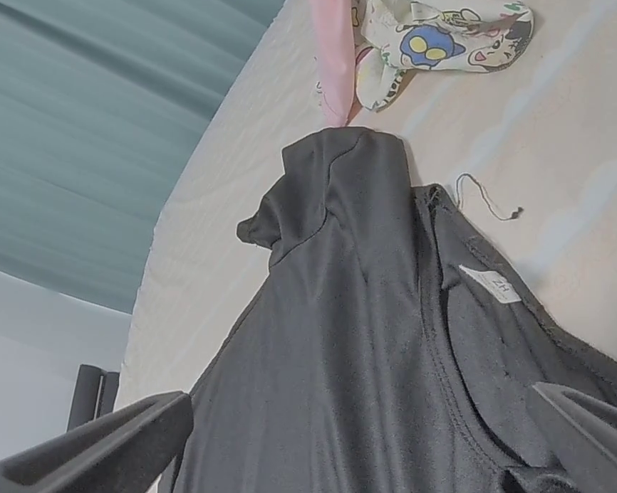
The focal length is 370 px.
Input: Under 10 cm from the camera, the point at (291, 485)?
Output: no
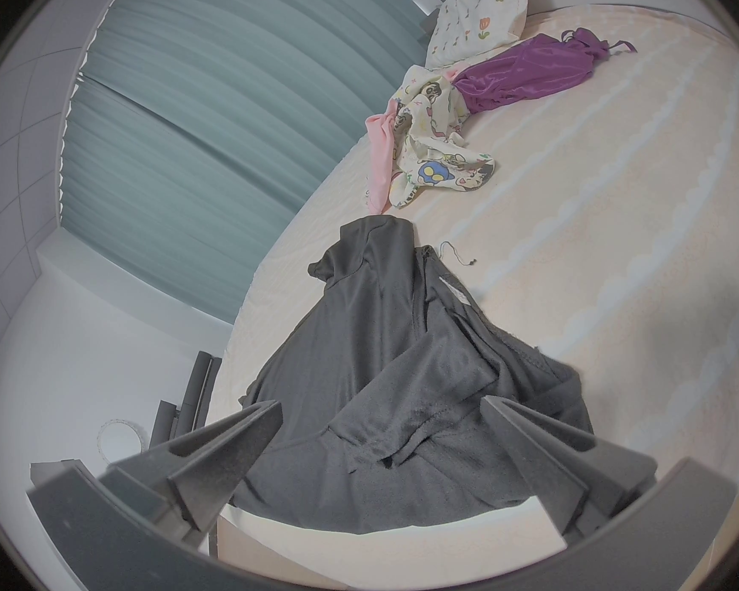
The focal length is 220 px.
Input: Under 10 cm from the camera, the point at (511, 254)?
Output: no
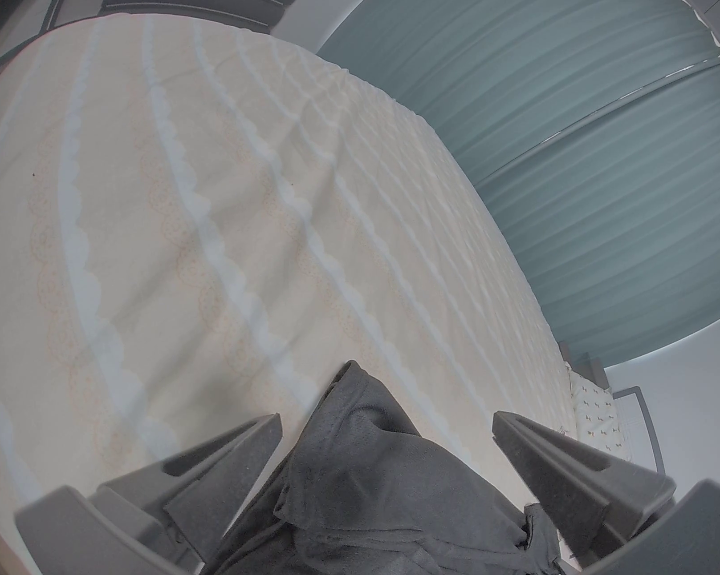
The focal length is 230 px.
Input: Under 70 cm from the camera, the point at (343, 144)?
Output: yes
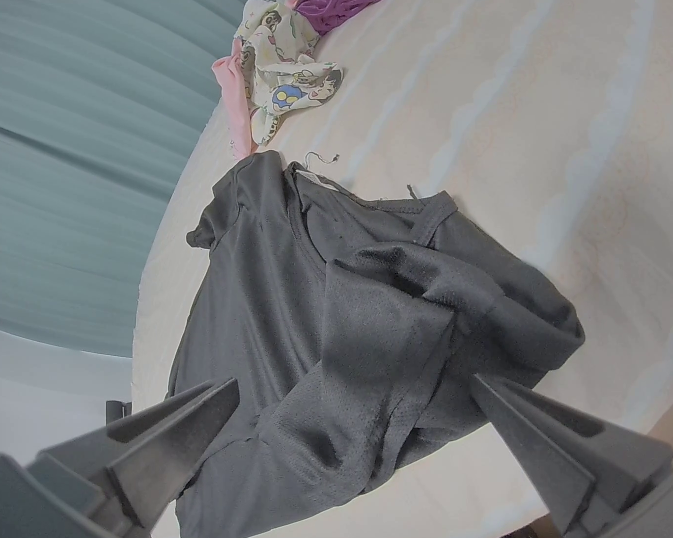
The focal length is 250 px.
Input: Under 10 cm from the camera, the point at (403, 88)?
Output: no
